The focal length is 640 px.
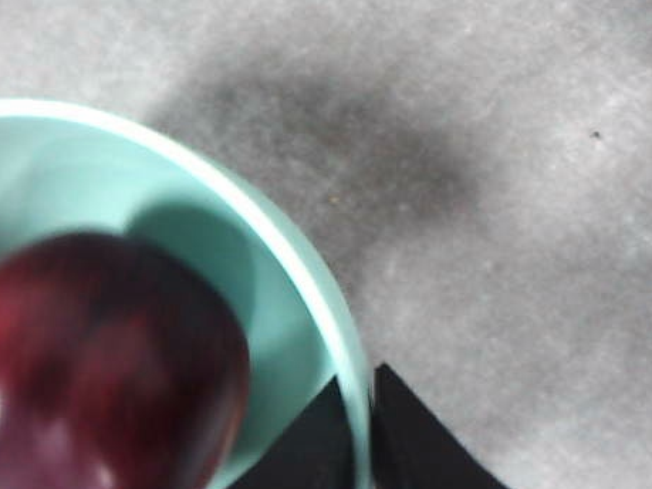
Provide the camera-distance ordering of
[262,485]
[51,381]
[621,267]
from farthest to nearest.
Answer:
[621,267], [51,381], [262,485]

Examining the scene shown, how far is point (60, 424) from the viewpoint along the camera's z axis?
11.2 cm

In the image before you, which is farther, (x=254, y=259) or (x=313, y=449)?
(x=254, y=259)

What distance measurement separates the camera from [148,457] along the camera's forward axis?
11.6 cm

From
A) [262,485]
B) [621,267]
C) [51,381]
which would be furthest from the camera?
[621,267]

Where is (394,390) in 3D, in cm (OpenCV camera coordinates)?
(1.2, 2.5, 10.9)

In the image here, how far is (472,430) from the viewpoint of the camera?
0.15m

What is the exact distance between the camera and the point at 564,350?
0.470ft

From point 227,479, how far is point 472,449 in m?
0.06

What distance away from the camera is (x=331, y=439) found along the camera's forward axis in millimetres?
93

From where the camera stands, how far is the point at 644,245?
135 mm

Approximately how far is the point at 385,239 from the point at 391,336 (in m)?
0.02

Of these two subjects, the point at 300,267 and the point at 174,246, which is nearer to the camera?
the point at 300,267

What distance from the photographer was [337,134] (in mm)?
151

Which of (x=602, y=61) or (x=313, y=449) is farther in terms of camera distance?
(x=602, y=61)

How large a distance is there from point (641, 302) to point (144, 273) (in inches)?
4.14

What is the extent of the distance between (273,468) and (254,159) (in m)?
0.09

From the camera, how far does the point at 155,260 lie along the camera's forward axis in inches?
5.23

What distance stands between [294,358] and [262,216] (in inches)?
2.37

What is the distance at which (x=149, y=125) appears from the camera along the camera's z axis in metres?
0.17

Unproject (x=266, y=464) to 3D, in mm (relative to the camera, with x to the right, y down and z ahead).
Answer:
(-8, 29, 87)

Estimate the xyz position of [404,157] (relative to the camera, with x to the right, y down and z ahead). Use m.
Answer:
(0.018, -0.020, 0.148)
